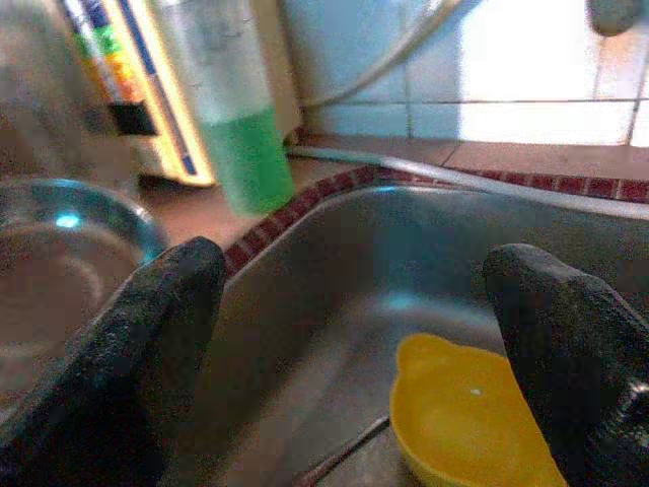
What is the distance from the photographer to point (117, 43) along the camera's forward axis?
0.329 meters

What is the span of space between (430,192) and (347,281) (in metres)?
0.117

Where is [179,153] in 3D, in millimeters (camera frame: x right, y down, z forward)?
(-128, -76, 363)

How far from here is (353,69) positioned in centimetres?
42.9

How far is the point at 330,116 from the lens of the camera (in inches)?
18.66

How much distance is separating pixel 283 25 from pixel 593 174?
33.6cm

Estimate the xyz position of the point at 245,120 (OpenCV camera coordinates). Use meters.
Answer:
(-0.058, -0.089, 0.306)

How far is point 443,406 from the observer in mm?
298

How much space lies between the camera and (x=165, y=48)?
1.001ft

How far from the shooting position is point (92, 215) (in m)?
0.292

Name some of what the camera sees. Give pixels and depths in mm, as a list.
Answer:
- yellow cup [461,426]: 283 mm

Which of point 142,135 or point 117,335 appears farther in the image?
point 142,135

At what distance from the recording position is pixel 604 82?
1.051 feet

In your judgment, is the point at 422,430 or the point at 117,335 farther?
the point at 422,430

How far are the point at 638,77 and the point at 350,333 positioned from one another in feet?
1.031

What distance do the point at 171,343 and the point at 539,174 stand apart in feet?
1.067

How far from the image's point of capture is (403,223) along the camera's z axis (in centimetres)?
37.5

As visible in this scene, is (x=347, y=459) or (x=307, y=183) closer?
(x=347, y=459)
